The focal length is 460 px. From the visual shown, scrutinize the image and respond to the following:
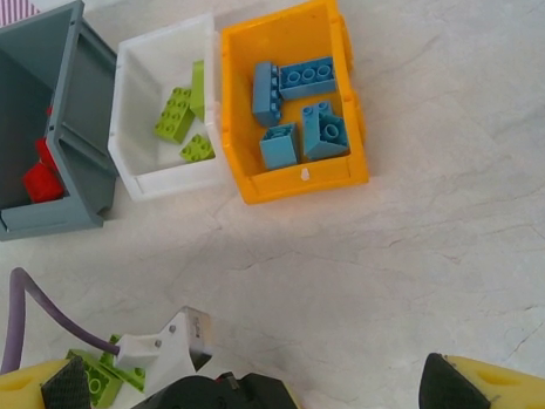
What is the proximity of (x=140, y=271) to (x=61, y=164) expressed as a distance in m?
0.14

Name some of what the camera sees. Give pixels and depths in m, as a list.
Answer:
- grey-blue bin (87, 124): 0.498 m

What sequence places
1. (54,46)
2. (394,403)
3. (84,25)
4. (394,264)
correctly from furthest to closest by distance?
(54,46) → (84,25) → (394,264) → (394,403)

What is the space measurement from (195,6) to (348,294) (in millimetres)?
437

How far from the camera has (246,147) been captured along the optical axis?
0.45 m

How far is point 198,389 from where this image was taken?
205 mm

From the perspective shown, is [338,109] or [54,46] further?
[54,46]

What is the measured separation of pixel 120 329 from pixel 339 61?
34.4 centimetres

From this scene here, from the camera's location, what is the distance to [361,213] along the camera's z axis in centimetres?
43.7

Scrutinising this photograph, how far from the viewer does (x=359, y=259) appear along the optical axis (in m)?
0.42

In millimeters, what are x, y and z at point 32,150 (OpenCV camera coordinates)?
(-319, -72, 592)

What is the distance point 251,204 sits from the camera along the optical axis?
0.45 metres

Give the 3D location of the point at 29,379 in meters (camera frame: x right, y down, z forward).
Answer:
(-0.042, 0.031, 0.077)

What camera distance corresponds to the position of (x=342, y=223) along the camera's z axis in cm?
43.9

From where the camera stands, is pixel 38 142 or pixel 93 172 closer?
pixel 93 172

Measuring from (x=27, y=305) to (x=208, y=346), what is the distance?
303mm

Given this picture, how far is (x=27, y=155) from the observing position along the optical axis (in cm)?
58.4

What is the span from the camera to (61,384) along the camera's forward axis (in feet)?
0.26
